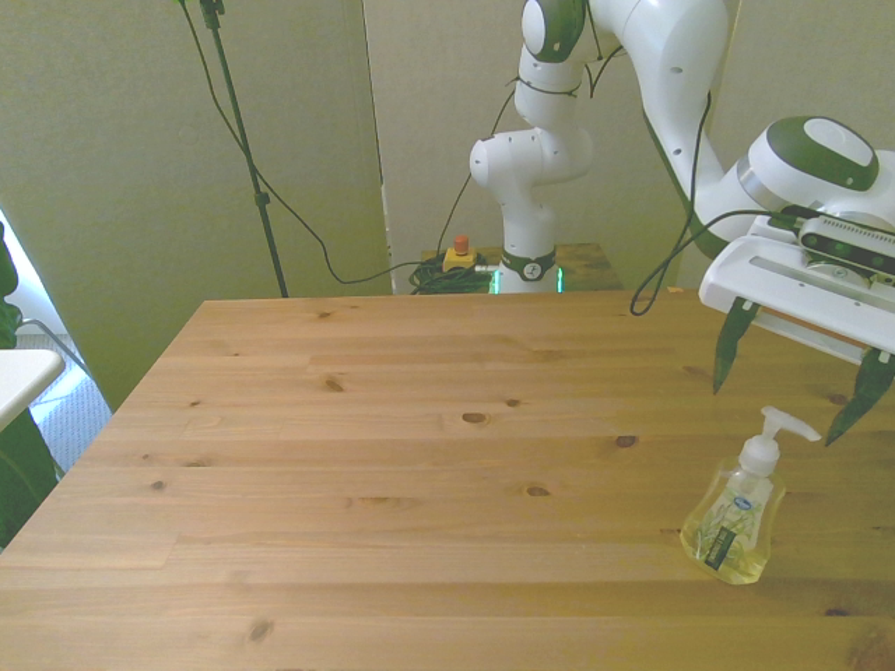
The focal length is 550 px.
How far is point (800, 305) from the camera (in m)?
0.480
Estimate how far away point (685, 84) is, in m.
0.649
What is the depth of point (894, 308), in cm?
46.9
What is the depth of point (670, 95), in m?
0.659
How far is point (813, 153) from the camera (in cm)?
51.6
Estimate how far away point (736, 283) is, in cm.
50.6
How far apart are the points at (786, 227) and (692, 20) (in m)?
0.269
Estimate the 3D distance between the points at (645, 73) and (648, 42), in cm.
3.5
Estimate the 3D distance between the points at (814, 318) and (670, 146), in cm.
30.6
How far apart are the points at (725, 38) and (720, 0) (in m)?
0.039
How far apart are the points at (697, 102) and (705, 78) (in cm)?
2.7
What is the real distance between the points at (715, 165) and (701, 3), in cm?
17.9
